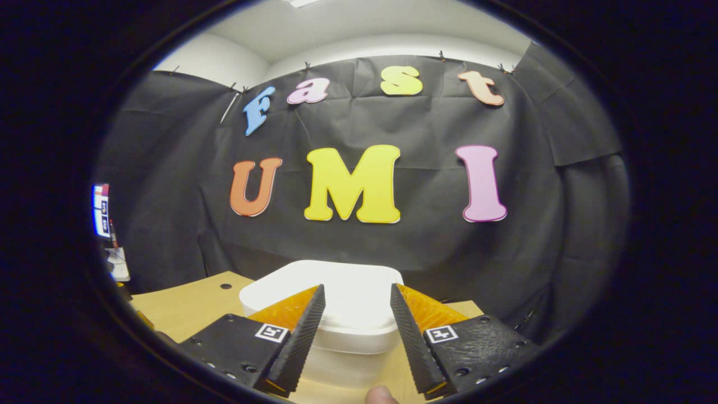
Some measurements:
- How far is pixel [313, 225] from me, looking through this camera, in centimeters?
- 66.8 cm.
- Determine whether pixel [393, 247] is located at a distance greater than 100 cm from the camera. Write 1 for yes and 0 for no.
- 0
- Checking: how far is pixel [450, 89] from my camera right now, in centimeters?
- 54.8 cm.
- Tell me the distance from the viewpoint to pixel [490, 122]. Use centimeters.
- 48.6 cm.
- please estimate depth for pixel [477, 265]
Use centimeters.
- 51.6 cm.
